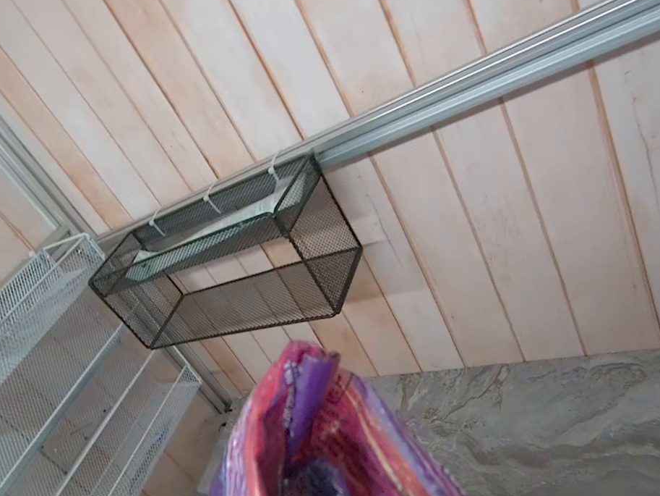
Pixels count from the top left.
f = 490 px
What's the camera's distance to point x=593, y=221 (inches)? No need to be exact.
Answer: 22 inches
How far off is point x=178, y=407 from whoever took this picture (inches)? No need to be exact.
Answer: 29 inches
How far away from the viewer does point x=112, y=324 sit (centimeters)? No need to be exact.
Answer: 79 centimeters
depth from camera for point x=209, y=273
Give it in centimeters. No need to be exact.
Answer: 76 centimeters
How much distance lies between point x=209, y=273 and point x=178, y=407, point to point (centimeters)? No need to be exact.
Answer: 21 centimeters
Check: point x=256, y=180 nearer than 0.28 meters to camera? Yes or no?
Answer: no
